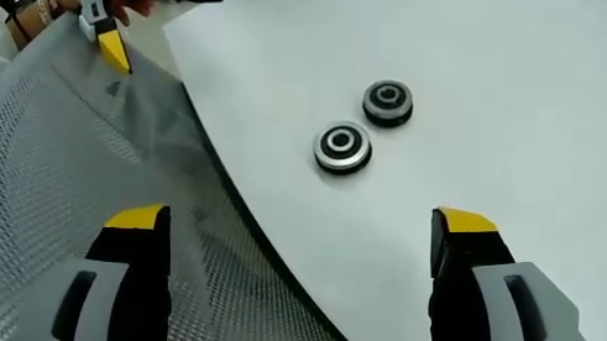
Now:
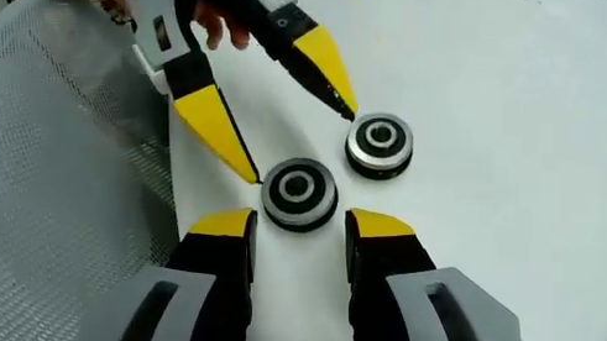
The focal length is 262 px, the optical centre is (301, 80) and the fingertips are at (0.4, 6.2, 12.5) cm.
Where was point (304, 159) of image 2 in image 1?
[339, 122]
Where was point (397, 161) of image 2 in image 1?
[403, 111]
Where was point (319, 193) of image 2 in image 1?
[358, 143]
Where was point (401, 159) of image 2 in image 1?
[405, 109]
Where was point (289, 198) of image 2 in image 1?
[337, 148]
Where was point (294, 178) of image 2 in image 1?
[338, 135]
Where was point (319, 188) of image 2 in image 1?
[357, 139]
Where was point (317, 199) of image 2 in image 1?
[357, 147]
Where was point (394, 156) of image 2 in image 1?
[400, 107]
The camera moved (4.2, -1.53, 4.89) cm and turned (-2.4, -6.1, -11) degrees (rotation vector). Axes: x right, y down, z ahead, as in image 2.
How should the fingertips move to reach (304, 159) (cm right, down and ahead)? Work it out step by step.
Same point in image 1: (339, 122)
Lens distortion: small
Corrected for the turn = (339, 122) rotated by (2.4, 6.1, 11) degrees = (360, 121)
Parallax in x = 360 - 304 = 56 px
Pixels from centre = 360 - 301 = 59 px
Depth = (focal length × move right - pixels from centre × move ahead) / parallax = (262 × 4.2 - 59 × 4.89) / 56 = (1100.4 - 288.51) / 56 = 811.89 / 56 = 14.5 cm
Right of the camera ≈ 0.2 cm
Down from the camera ≈ 4.6 cm
From the fingertips = (right, down, depth) - fingertips = (0.2, 4.6, 14.5) - (0.4, 6.2, 12.5) = (-0.2, -1.6, 2.0) cm
Is that point where the fingertips would close? no
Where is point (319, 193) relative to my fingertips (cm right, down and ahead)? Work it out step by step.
Same point in image 1: (358, 143)
Lens distortion: small
Corrected for the turn = (358, 143) rotated by (2.4, 6.1, 11) degrees = (375, 146)
Parallax in x = 375 - 319 = 56 px
Pixels from centre = 375 - 301 = 74 px
Depth = (focal length × move right - pixels from centre × move ahead) / parallax = (262 × 4.2 - 74 × 4.89) / 56 = (1100.4 - 361.86) / 56 = 738.54 / 56 = 13.2 cm
Right of the camera ≈ 1.0 cm
Down from the camera ≈ 6.1 cm
From the fingertips = (right, down, depth) - fingertips = (1.0, 6.1, 13.2) - (0.4, 6.2, 12.5) = (0.6, -0.1, 0.7) cm
Is that point where the fingertips would close? maybe
